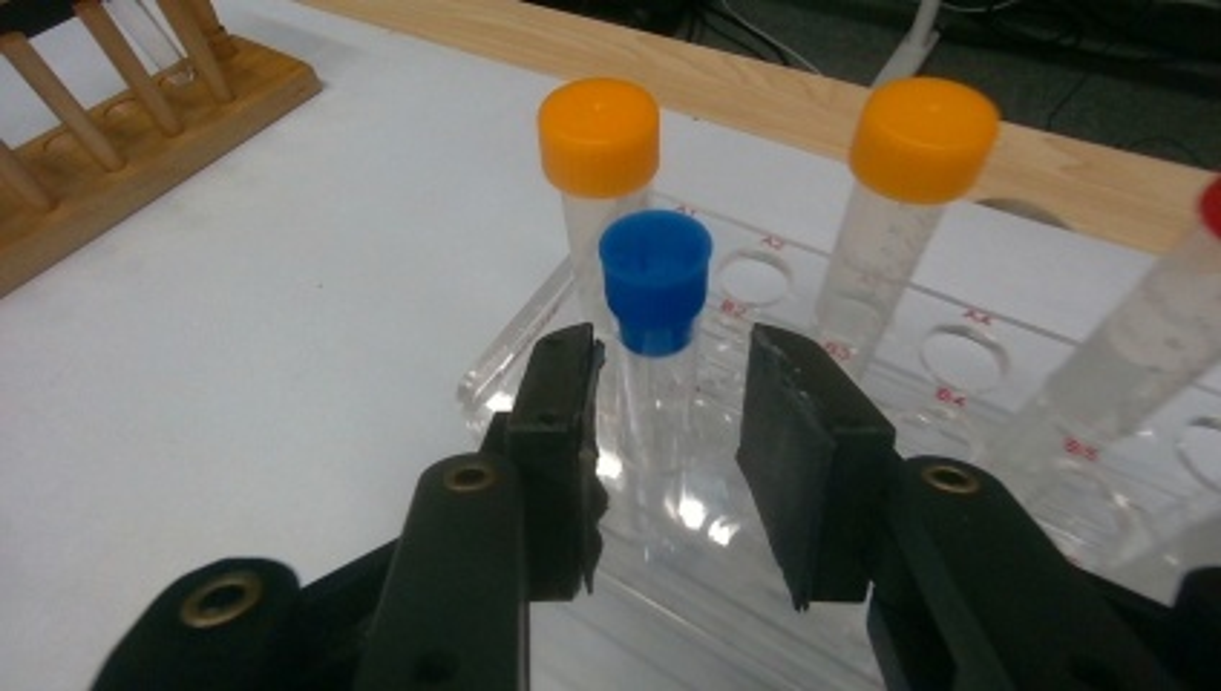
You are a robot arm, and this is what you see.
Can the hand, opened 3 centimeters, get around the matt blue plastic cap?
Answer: Yep
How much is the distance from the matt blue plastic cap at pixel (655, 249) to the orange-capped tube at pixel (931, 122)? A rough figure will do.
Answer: 5 centimeters
